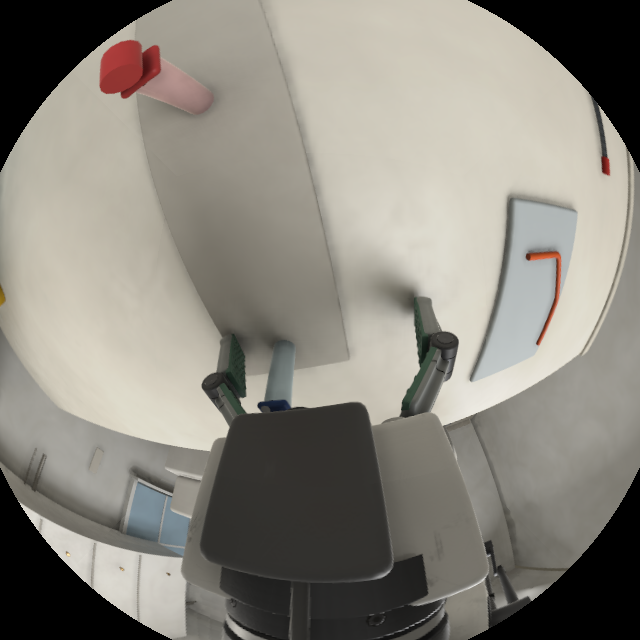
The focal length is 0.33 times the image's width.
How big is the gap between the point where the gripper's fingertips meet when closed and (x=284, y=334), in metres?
0.031

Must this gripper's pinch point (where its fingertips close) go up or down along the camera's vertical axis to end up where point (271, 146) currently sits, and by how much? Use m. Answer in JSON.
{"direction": "up", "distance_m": 0.102}

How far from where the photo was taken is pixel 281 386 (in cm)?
12.9

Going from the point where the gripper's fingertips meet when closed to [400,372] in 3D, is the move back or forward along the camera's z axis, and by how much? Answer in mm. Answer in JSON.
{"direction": "forward", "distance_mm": 44}

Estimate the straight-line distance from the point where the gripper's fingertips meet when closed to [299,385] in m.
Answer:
0.081

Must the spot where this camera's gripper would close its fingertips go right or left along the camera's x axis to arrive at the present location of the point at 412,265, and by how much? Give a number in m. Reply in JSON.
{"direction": "right", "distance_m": 0.062}

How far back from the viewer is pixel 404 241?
0.415 ft

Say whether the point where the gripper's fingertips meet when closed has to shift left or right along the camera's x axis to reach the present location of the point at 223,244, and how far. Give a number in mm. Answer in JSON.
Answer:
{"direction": "left", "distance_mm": 64}

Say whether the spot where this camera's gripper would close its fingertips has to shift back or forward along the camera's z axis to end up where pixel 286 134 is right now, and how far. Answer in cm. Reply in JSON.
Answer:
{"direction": "back", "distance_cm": 7.5}

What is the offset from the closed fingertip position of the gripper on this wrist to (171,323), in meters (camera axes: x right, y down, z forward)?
(-0.137, -0.004, 0.000)

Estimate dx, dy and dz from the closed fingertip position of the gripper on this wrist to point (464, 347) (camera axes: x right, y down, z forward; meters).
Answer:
(0.150, 0.022, 0.029)

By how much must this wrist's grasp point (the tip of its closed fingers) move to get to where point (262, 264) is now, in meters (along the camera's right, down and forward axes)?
(-0.040, -0.042, -0.029)

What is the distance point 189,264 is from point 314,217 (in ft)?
0.297

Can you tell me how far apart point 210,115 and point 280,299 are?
13.3 cm

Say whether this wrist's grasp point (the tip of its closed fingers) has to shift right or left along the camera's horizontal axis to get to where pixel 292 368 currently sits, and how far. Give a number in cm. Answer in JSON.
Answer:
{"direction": "left", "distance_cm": 2.3}

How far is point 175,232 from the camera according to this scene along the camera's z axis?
0.110 meters

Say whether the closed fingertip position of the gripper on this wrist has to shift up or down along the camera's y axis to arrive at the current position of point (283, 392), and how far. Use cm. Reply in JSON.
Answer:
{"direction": "down", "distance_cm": 3.8}

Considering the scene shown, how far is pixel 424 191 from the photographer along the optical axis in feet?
0.348

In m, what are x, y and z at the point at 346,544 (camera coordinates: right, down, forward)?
(0.004, 0.031, 0.017)

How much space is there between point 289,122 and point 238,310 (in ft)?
0.424
